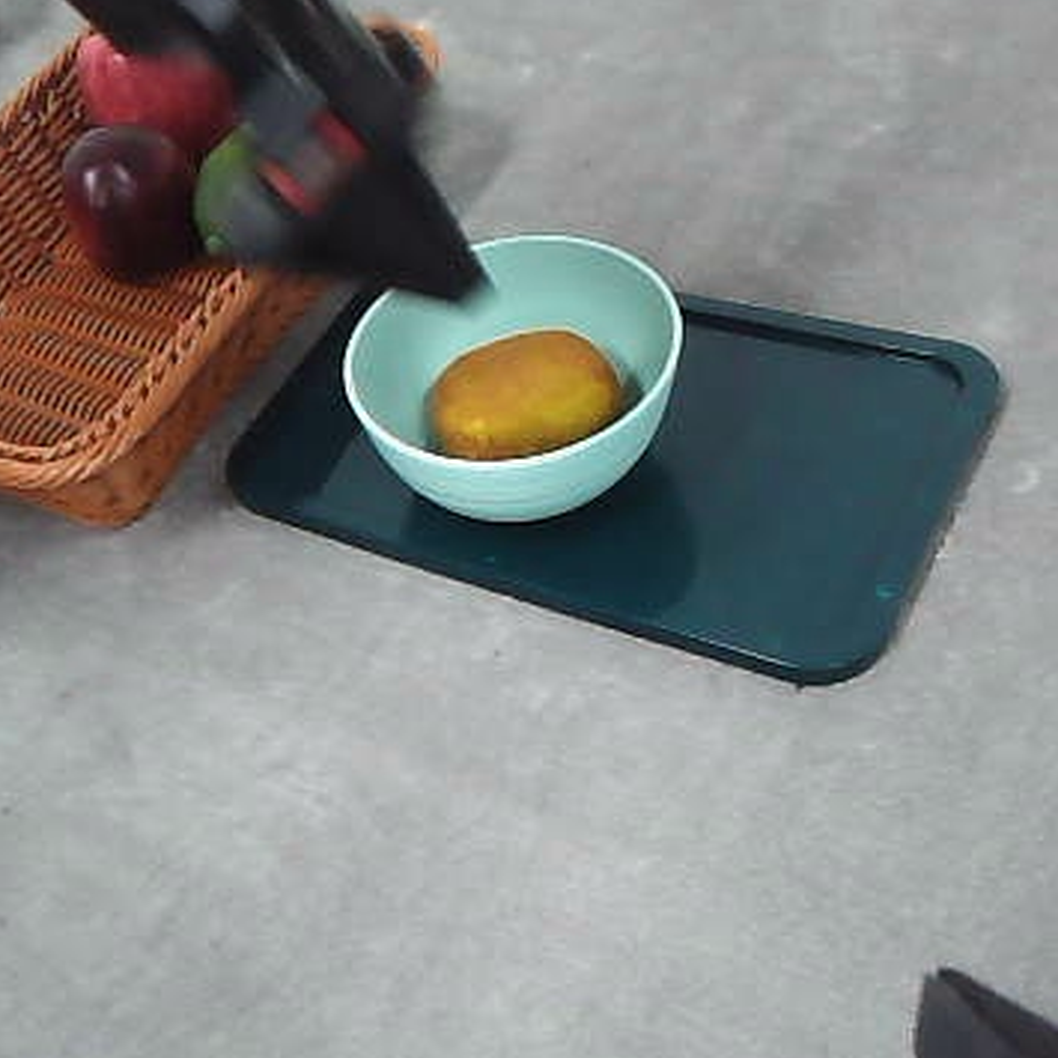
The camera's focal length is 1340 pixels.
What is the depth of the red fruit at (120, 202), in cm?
57.9
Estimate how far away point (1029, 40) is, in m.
0.614
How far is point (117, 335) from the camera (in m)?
0.600
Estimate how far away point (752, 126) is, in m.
0.615
